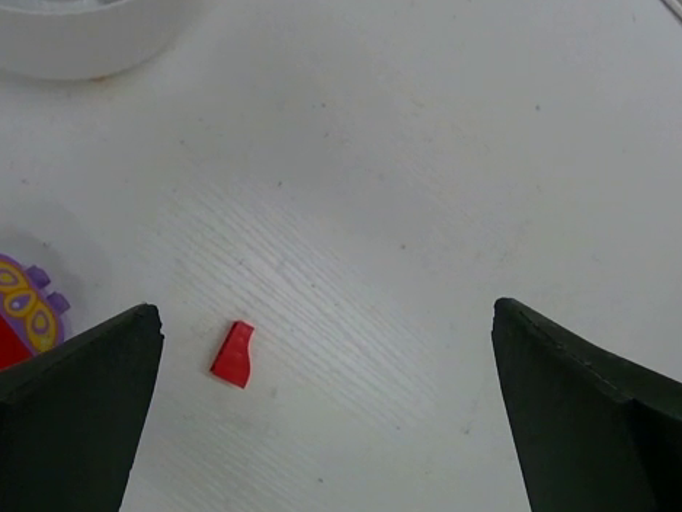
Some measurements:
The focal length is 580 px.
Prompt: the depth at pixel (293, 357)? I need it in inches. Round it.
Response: approx. 13 in

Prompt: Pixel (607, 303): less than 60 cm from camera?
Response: yes

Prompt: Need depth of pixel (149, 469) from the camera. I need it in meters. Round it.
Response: approx. 0.30 m

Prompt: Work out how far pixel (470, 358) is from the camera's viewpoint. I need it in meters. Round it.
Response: approx. 0.37 m

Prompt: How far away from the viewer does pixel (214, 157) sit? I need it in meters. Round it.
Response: approx. 0.33 m

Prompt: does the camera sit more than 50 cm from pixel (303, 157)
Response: no

